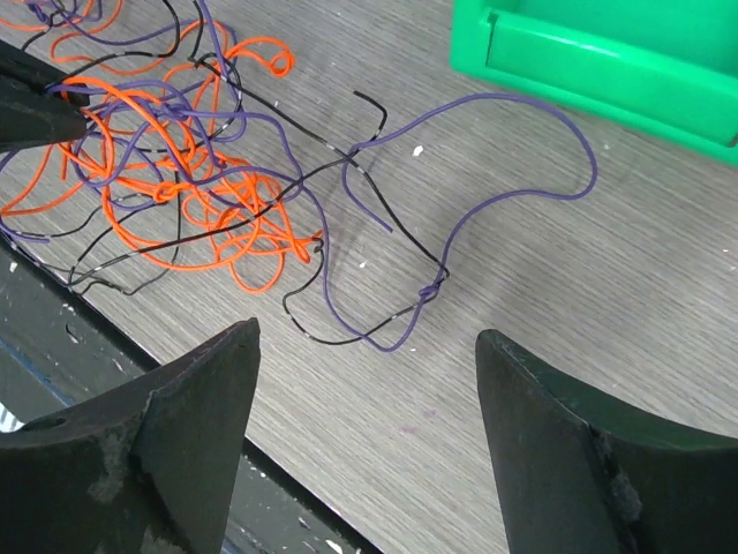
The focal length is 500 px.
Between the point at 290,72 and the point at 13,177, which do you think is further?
the point at 13,177

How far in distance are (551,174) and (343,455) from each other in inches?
7.04

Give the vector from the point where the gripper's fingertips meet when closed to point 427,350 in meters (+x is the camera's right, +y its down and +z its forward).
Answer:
(0.030, 0.019, 0.098)

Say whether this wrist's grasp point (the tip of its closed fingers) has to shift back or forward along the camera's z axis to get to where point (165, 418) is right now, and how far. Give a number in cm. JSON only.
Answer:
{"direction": "back", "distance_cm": 6.6}

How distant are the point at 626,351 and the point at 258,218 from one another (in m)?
0.190

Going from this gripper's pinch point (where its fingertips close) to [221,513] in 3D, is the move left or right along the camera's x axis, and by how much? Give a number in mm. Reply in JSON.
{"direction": "left", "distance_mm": 33}

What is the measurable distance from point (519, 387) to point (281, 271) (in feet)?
0.610

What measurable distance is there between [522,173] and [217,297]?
7.04 inches

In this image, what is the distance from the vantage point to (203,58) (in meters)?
0.267

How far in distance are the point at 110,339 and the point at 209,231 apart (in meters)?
0.112

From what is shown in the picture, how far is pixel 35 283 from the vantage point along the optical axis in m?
0.337

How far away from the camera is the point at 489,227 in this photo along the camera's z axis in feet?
0.751

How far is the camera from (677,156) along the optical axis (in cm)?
19.9

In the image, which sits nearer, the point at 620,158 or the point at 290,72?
the point at 620,158

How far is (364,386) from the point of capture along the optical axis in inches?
10.29

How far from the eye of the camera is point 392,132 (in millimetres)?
239

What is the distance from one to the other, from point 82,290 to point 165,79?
0.481 ft

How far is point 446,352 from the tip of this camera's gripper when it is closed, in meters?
0.104

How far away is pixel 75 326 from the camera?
1.084ft

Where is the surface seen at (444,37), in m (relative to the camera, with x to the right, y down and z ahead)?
(0.034, -0.109, 0.225)

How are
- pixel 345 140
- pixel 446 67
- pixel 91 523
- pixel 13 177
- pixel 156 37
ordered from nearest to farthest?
pixel 91 523 < pixel 446 67 < pixel 345 140 < pixel 156 37 < pixel 13 177

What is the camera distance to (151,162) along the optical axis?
276mm

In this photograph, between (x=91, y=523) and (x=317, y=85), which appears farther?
(x=317, y=85)

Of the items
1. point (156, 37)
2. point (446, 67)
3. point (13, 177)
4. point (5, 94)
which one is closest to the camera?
point (5, 94)

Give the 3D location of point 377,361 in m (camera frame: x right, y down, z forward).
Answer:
(0.005, 0.044, 0.257)

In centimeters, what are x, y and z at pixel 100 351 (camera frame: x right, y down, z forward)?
(-17.5, 4.9, 32.5)

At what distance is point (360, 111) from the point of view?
24.3 cm
